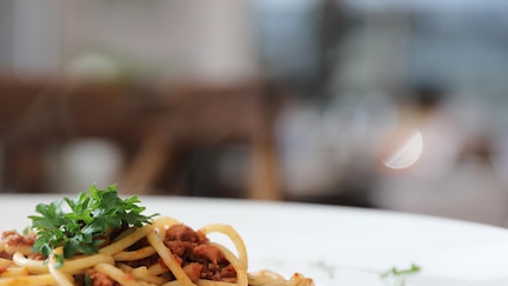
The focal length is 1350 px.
Q: Depth of the spaghetti from the viewer?
A. 15 inches B. 32 inches
A: A
Q: Depth of the parsley garnish at 84,221 from the viewer?
A. 8 inches B. 16 inches
A: B
Q: Depth of the spot at pixel 288,231 from the viewer?
A. 36 inches B. 20 inches C. 64 inches
A: B
Q: Depth of the spot at pixel 80,213 from the viewer?
A. 116 inches B. 16 inches C. 31 inches D. 60 inches
A: B
Q: Depth of the spot at pixel 282,234 from the viewer?
A. 21 inches B. 6 inches C. 12 inches D. 4 inches
A: A
Q: Depth of the spot at pixel 434,237 from the viewer?
A. 11 inches B. 7 inches C. 4 inches D. 18 inches
A: D
Q: Can you measure the spaghetti at 87,284 to the parsley garnish at 84,221, in inches? Round it.
A: 1 inch
